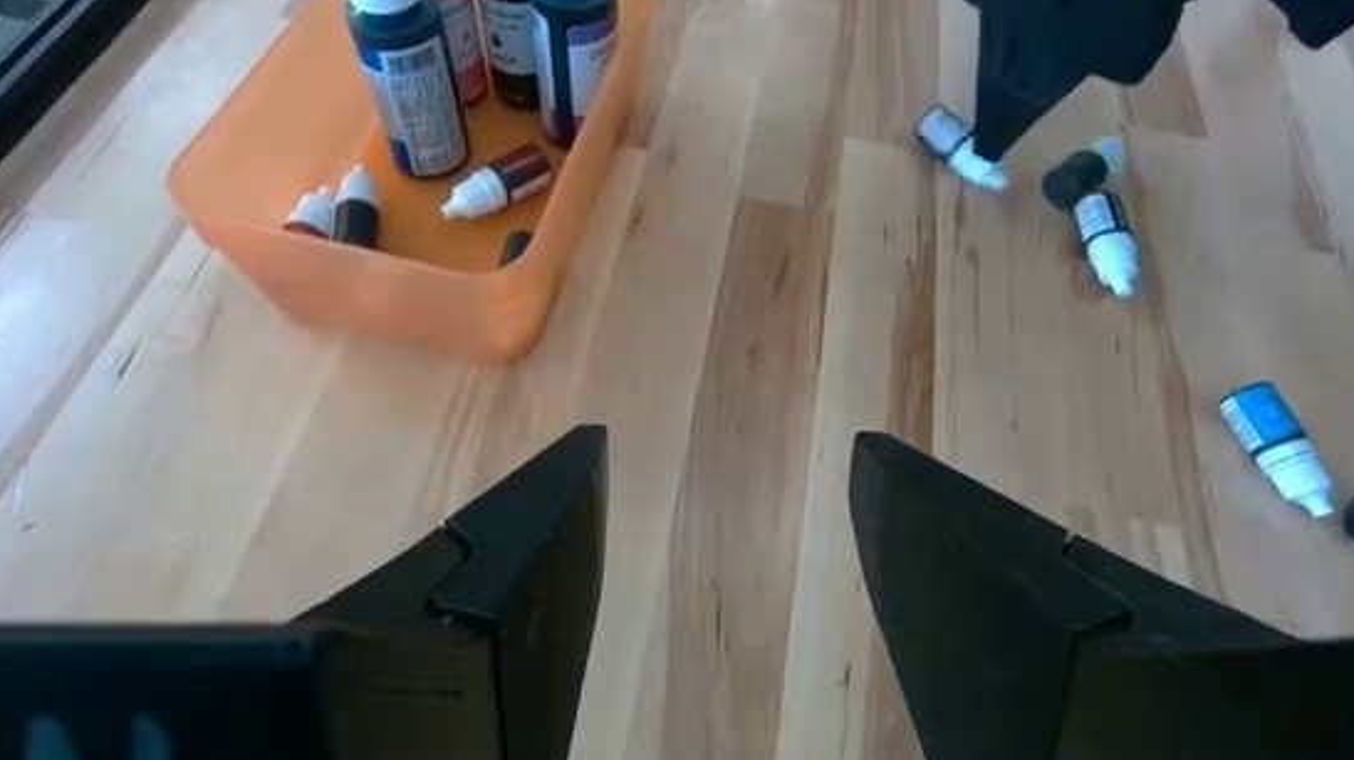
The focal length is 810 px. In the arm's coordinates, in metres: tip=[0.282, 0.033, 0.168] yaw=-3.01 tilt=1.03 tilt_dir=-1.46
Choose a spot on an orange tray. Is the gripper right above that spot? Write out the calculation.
Orange tray: at (414, 305)
Spot straight below the gripper: (688, 743)
Offset right in the image ~ -0.095 m
Offset up in the image ~ 0.127 m
Image right, in the arm's axes = (cos(yaw), sin(yaw)) = (cos(-3.01), sin(-3.01)) = (-0.991, -0.131)
Image up, in the arm's axes = (-sin(yaw), cos(yaw)) = (0.131, -0.991)
Move = offset right * image right + offset up * image up = -0.095 * (-0.991, -0.131) + 0.127 * (0.131, -0.991) = (0.111, -0.113) m
Target = tip + move = (0.282, 0.033) + (0.111, -0.113) = (0.393, -0.080) m
Length of the move = sqrt(0.111**2 + (-0.113)**2) = 0.158 m
Lined up (within 0.02 m)? 0.158 >= 0.02, so no
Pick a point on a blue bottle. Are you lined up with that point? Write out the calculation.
Blue bottle: at (1273, 446)
Spot straight below the gripper: (688, 743)
Offset right in the image ~ 0.209 m
Offset up in the image ~ 0.093 m
Image right, in the arm's axes = (cos(yaw), sin(yaw)) = (cos(-3.01), sin(-3.01)) = (-0.991, -0.131)
Image up, in the arm's axes = (-sin(yaw), cos(yaw)) = (0.131, -0.991)
Move = offset right * image right + offset up * image up = 0.209 * (-0.991, -0.131) + 0.093 * (0.131, -0.991) = (-0.195, -0.120) m
Target = tip + move = (0.282, 0.033) + (-0.195, -0.120) = (0.087, -0.087) m
Length of the move = sqrt((-0.195)**2 + (-0.120)**2) = 0.229 m
Lined up (within 0.02 m)? 0.229 >= 0.02, so no
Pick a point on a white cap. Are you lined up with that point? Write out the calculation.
White cap: at (981, 172)
Spot straight below the gripper: (688, 743)
Offset right in the image ~ 0.135 m
Offset up in the image ~ 0.231 m
Image right, in the arm's axes = (cos(yaw), sin(yaw)) = (cos(-3.01), sin(-3.01)) = (-0.991, -0.131)
Image up, in the arm's axes = (-sin(yaw), cos(yaw)) = (0.131, -0.991)
Move = offset right * image right + offset up * image up = 0.135 * (-0.991, -0.131) + 0.231 * (0.131, -0.991) = (-0.104, -0.247) m
Target = tip + move = (0.282, 0.033) + (-0.104, -0.247) = (0.178, -0.214) m
Length of the move = sqrt((-0.104)**2 + (-0.247)**2) = 0.268 m
Lined up (within 0.02 m)? 0.268 >= 0.02, so no
